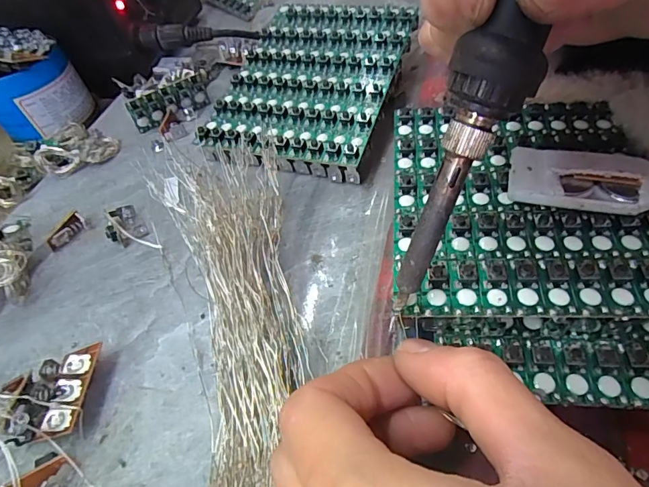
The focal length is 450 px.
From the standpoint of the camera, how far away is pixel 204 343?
0.598 ft

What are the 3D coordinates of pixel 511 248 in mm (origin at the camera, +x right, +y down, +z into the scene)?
(66, 2, 153)

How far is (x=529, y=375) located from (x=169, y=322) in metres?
0.140

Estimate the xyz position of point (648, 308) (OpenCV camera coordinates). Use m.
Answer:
(0.099, 0.020, 0.131)

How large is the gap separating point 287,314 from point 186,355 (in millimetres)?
47

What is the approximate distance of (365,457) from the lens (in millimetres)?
84

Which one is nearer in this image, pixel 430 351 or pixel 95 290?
pixel 430 351

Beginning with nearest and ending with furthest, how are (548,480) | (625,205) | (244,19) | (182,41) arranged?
(548,480) < (625,205) < (182,41) < (244,19)

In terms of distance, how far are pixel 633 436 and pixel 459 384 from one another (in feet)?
0.259

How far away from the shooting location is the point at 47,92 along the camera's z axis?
0.918 ft

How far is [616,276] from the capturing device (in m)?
0.139

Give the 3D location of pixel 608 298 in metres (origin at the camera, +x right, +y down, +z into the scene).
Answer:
(0.089, 0.017, 0.135)

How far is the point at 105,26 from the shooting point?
0.284 meters

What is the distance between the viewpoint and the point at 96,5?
0.281 meters

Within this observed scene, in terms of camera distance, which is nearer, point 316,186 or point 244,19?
point 316,186

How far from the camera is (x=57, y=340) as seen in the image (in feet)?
0.633

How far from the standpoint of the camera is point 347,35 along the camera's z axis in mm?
269

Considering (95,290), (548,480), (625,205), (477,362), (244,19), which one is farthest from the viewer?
(244,19)

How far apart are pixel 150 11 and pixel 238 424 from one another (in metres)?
0.297

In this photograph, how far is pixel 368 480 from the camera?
3.06 inches

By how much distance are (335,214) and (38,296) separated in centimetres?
13.9

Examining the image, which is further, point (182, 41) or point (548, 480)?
point (182, 41)

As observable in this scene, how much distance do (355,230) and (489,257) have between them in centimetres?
7.3
